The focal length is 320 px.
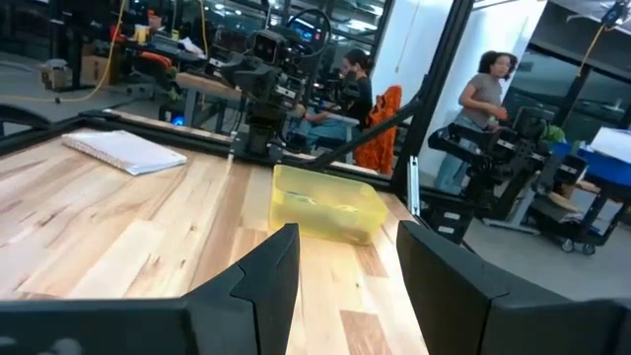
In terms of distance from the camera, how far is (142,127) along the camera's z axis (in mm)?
730

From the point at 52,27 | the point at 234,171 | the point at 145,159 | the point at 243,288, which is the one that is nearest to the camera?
the point at 243,288

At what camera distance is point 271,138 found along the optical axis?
758 millimetres

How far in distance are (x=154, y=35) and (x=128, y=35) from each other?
0.959 ft

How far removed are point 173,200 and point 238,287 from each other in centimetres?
47.6

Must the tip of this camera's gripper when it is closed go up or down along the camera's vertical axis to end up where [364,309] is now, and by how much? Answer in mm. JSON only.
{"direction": "down", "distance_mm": 132}

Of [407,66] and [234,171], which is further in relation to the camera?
[407,66]

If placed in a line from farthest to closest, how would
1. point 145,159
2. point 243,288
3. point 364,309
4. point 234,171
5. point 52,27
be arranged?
point 52,27 → point 234,171 → point 145,159 → point 364,309 → point 243,288

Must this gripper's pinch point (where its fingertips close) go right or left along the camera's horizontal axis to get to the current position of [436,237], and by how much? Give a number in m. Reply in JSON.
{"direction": "right", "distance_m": 0.023}

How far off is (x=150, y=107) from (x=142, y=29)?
89.5cm

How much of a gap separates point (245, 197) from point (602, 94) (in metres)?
5.57

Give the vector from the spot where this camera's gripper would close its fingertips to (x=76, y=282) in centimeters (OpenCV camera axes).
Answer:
(-24.0, 7.8, 19.0)

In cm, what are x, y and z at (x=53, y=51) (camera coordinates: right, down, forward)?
(-332.6, -161.7, 396.6)

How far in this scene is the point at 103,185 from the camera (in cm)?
47.4

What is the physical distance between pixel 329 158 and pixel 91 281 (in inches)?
21.52

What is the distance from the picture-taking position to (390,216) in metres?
0.67

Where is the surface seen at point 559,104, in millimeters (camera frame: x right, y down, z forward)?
(3396, -1080, 4455)

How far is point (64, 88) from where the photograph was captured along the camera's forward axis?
149.07 inches

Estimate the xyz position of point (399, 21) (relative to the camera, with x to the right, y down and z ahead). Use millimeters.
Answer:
(1106, -2175, 4331)

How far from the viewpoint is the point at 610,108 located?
4270 mm

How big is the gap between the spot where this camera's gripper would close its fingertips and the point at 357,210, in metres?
0.38

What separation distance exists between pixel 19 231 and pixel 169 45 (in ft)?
13.04

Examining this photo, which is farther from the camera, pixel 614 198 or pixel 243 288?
pixel 614 198

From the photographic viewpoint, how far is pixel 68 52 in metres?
3.94

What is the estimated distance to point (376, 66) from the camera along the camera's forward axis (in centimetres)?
454.8

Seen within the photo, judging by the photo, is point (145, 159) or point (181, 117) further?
point (181, 117)

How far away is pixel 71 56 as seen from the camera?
392.8 cm
